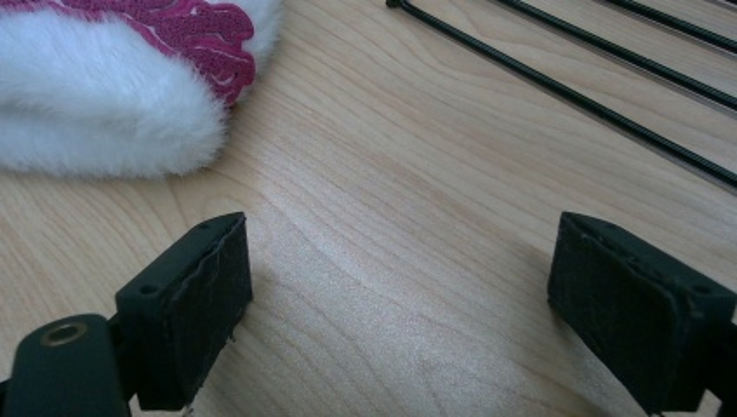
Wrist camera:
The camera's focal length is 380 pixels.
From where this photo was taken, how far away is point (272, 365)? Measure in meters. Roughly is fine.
~0.09 meters
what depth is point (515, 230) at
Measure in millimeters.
~110 millimeters
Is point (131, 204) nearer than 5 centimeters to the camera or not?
no
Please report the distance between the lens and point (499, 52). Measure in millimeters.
~144 millimeters
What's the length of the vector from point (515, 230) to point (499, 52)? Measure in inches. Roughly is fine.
~3 inches
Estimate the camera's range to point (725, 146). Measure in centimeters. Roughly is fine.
~12 centimeters
